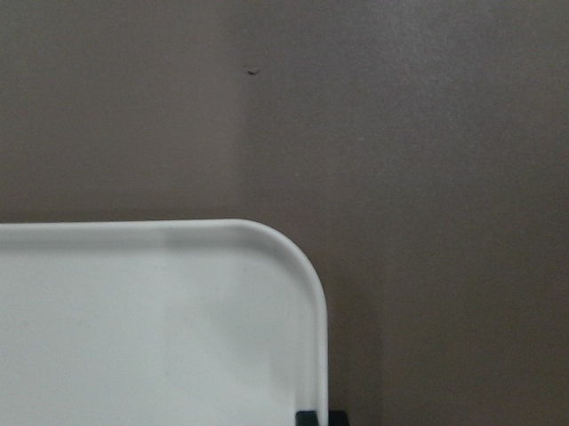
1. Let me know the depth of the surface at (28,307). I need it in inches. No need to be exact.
around 7 in
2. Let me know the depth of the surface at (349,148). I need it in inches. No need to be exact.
around 6 in
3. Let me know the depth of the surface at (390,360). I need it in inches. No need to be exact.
around 6 in
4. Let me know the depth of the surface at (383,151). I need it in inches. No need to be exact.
around 6 in
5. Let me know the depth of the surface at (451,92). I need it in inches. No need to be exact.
around 6 in
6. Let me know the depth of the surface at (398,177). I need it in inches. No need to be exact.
around 6 in
